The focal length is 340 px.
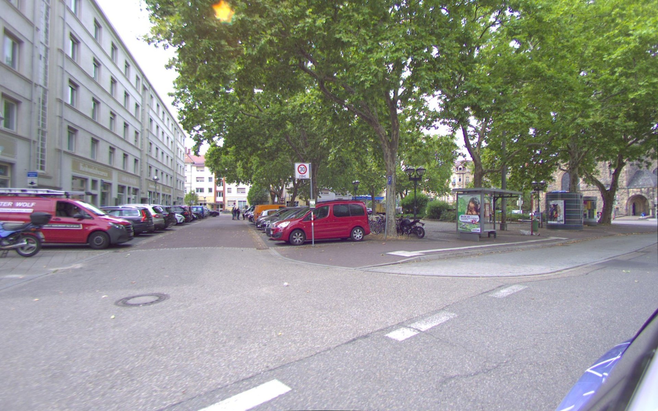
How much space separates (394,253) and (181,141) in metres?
68.3

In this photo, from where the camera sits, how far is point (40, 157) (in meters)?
19.8

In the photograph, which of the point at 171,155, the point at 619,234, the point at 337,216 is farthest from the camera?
the point at 171,155

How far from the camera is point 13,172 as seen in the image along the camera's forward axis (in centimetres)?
1702

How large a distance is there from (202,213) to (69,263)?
40.0 metres

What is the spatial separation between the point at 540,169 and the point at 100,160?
41.3 metres

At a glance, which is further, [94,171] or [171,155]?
[171,155]

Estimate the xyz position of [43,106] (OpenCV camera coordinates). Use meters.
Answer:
(-16.91, -5.49, 20.47)

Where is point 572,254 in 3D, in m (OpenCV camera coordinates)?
(8.87, 1.84, 12.18)

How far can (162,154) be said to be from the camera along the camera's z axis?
172ft

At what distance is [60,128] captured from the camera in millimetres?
21374

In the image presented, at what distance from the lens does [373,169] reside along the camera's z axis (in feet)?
225

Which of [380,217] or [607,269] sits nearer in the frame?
[607,269]

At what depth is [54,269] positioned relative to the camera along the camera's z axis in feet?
26.7

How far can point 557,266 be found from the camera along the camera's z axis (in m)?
9.16

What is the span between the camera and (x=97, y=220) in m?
12.7

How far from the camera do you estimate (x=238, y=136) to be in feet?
108

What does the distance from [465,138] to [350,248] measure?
13514mm

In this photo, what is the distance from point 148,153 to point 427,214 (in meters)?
35.6

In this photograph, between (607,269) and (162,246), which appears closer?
(607,269)

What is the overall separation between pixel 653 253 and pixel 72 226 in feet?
71.9

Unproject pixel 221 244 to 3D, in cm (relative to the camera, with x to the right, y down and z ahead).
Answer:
(-410, 166, 1359)

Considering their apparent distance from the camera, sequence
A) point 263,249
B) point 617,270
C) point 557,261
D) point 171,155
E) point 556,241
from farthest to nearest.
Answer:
1. point 171,155
2. point 556,241
3. point 263,249
4. point 557,261
5. point 617,270
